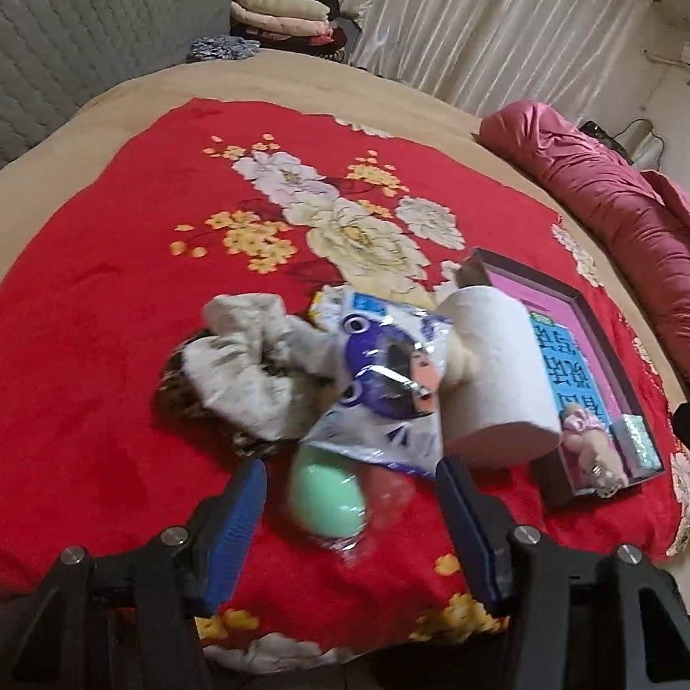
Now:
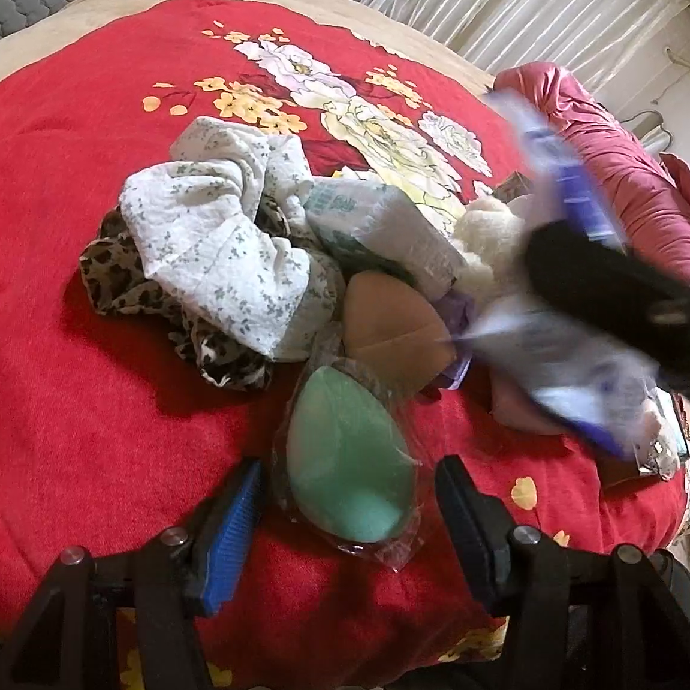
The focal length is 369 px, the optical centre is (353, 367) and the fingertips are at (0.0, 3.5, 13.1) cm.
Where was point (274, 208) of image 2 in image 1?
[268, 352]
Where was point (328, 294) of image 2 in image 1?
[303, 401]
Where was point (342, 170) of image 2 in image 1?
[323, 289]
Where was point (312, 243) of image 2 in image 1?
[293, 369]
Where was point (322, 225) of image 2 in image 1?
[299, 356]
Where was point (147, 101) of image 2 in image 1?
[174, 246]
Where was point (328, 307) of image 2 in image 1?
[306, 408]
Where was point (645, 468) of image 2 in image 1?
[588, 488]
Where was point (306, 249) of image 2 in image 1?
[289, 374]
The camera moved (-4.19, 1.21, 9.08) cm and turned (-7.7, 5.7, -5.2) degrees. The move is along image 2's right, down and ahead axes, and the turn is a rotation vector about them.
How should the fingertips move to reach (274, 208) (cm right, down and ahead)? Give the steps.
In image 1: (268, 352)
Lens distortion: too large to triangulate
Depth ≈ 11.8 cm
Right of the camera ≈ -2.8 cm
Down from the camera ≈ -5.5 cm
Offset = (right, down, depth) - fingertips = (-2.8, -5.5, 11.8) - (0.0, 3.5, 13.1) = (-2.8, -9.0, -1.3) cm
Would closing now pinch that exact spot? no
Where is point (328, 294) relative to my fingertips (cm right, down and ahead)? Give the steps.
In image 1: (303, 401)
Lens distortion: small
Without the rotation = (303, 401) rotated by (7.7, -5.7, 5.2) degrees = (264, 345)
Parallax in x = 264 - 328 = -64 px
Pixels from centre = 264 - 353 = -89 px
Depth = (focal length * move right - pixels from centre * move ahead) / parallax = (369 * (-4.19) - (-89) * 9.08) / (-64) = (-1546.11 - (-808.12)) / (-64) = -737.99 / (-64) = 11.5 cm
Right of the camera = (x - centre x) * depth / focal length = (328 - 353) * 11.5 / 369 = -0.8 cm
Down from the camera = (y - centre y) * depth / focal length = (294 - 367) * 11.5 / 369 = -2.3 cm
Offset = (right, down, depth) - fingertips = (-0.8, -2.3, 11.5) - (0.0, 3.5, 13.1) = (-0.8, -5.8, -1.6) cm
Would closing now pinch that exact spot? no
